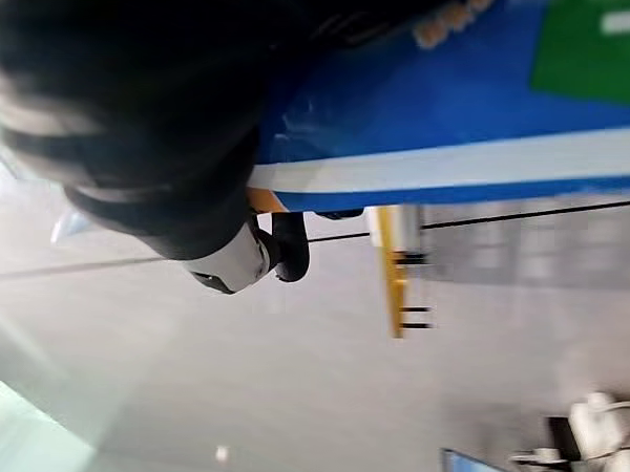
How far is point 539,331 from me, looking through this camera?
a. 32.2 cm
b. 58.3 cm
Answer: b.
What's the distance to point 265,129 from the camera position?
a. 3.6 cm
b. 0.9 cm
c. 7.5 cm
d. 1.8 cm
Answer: c.
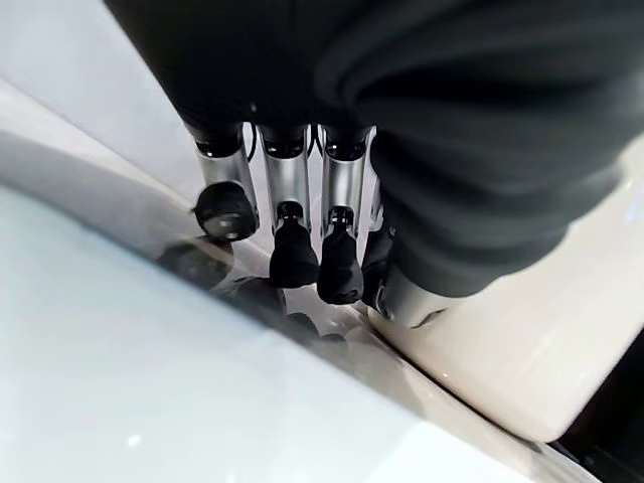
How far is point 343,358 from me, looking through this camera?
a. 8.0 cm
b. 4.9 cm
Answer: a.
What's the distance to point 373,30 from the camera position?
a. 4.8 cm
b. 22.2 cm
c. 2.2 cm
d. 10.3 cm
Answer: a.
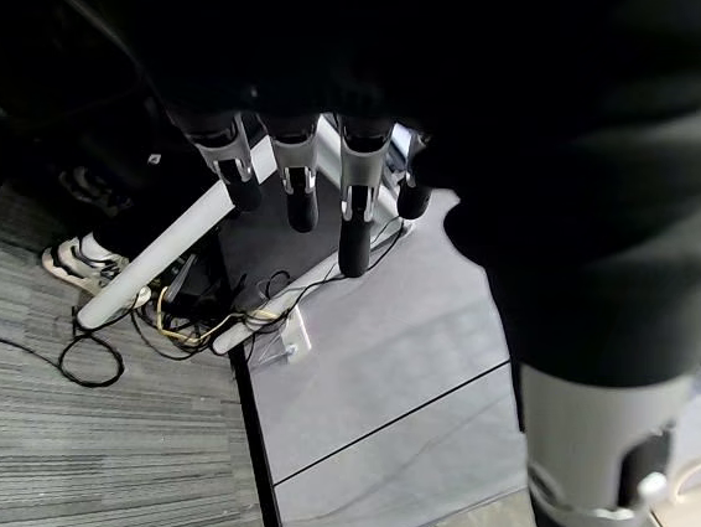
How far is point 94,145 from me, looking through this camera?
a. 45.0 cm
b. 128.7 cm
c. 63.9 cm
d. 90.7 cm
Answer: c.
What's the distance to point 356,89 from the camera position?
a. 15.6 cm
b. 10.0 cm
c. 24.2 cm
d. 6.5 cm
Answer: d.
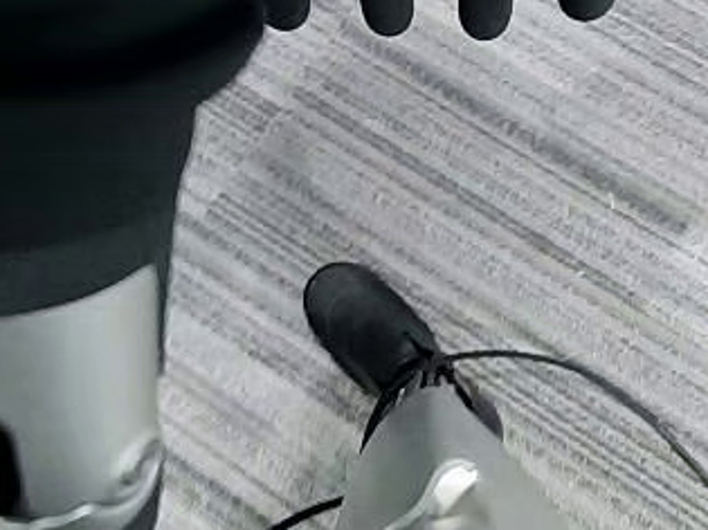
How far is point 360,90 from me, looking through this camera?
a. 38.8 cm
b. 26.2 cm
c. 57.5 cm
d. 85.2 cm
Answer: c.
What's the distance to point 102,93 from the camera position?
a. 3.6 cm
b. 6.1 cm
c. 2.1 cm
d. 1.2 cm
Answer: b.
